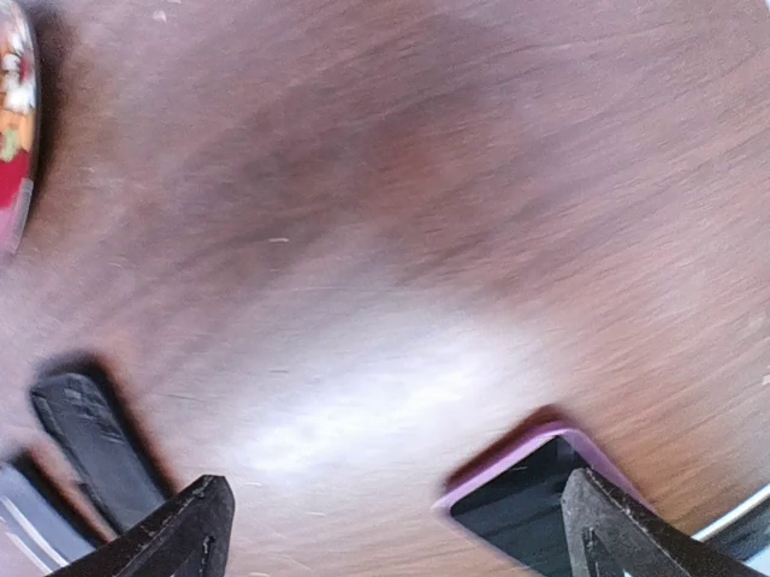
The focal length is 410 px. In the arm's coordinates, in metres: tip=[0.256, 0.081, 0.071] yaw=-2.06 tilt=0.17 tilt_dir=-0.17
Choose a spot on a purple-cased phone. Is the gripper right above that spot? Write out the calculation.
Purple-cased phone: at (529, 493)
Going straight down, the gripper lands at: (405, 383)
Offset right in the picture ≈ 0.057 m
Offset up in the picture ≈ -0.059 m
Picture right, in the arm's axes = (cos(yaw), sin(yaw)) = (cos(-2.06), sin(-2.06)) = (-0.470, -0.883)
Picture up, in the arm's axes = (-sin(yaw), cos(yaw)) = (0.883, -0.470)
Move = offset right · picture right + offset up · picture up = 0.057 · (-0.470, -0.883) + (-0.059) · (0.883, -0.470) = (-0.079, -0.023) m
Goal = tip + move = (0.256, 0.081) + (-0.079, -0.023) = (0.177, 0.058) m
Length of the move = √((-0.079)² + (-0.023)²) = 0.082 m
Lined up (within 0.02 m)? 0.082 ≥ 0.02, so no
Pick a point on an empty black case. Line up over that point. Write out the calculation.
Empty black case: at (90, 439)
Going straight down, the gripper lands at: (405, 383)
Offset right in the picture ≈ -0.177 m
Offset up in the picture ≈ -0.049 m
Picture right, in the arm's axes = (cos(yaw), sin(yaw)) = (cos(-2.06), sin(-2.06)) = (-0.470, -0.883)
Picture up, in the arm's axes = (-sin(yaw), cos(yaw)) = (0.883, -0.470)
Move = offset right · picture right + offset up · picture up = -0.177 · (-0.470, -0.883) + (-0.049) · (0.883, -0.470) = (0.040, 0.179) m
Goal = tip + move = (0.256, 0.081) + (0.040, 0.179) = (0.296, 0.260) m
Length of the move = √(0.040² + 0.179²) = 0.183 m
Already lined up (within 0.02 m)? 0.183 ≥ 0.02, so no
